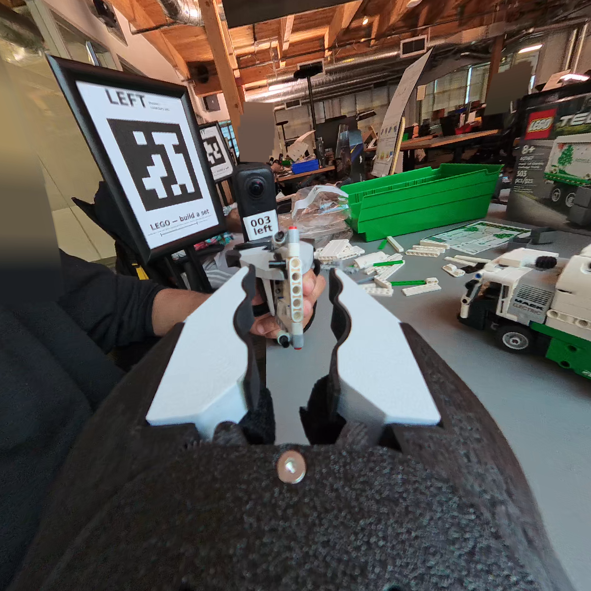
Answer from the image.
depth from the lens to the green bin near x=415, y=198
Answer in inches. 19.9 in.
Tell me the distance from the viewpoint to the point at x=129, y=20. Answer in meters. 3.439 m.
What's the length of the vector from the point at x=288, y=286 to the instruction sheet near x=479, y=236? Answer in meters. 0.478 m.
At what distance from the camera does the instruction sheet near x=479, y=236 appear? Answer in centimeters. 46.4 cm.
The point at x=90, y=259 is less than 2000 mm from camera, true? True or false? False.
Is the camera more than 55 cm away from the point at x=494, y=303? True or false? False.
